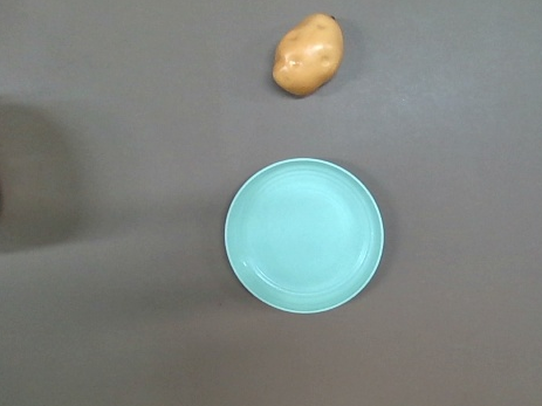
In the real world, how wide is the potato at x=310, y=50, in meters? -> 0.090
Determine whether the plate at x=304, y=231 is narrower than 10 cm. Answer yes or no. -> no
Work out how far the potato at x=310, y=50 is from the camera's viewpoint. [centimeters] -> 48.5
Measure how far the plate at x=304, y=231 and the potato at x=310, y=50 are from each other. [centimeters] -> 21.2
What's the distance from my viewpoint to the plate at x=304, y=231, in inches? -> 22.7
